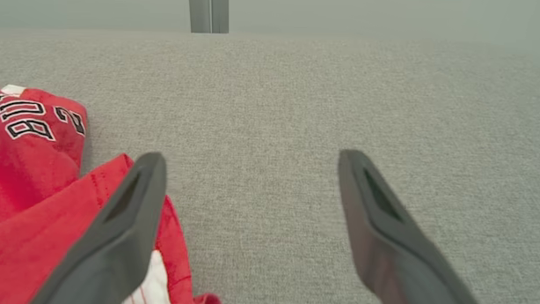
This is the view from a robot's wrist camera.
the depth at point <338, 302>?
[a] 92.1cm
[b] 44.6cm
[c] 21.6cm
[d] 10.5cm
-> c
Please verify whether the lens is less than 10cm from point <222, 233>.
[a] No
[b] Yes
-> a
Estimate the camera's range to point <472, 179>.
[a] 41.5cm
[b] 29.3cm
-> b
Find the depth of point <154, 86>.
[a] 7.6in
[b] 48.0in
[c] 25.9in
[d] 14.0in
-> d
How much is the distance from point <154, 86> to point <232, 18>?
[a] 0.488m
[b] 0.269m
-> a
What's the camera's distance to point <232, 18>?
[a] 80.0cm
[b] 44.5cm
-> a
